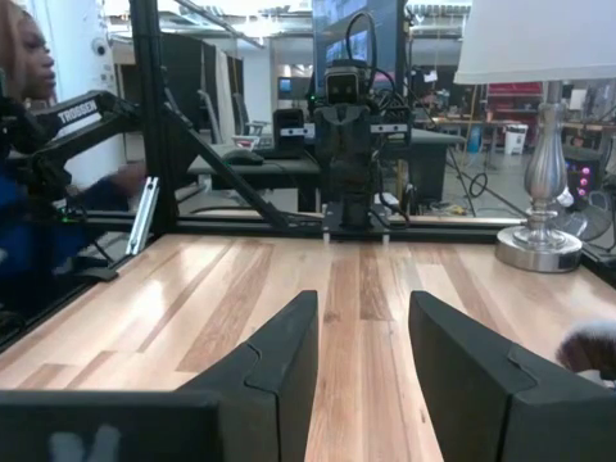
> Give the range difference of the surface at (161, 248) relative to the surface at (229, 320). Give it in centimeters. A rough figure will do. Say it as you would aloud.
Twenty-three centimetres
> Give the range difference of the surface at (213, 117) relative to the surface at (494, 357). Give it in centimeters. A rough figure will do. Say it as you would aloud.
Three hundred forty-two centimetres
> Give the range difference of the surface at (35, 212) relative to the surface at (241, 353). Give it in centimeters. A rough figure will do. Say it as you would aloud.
Seventy-three centimetres
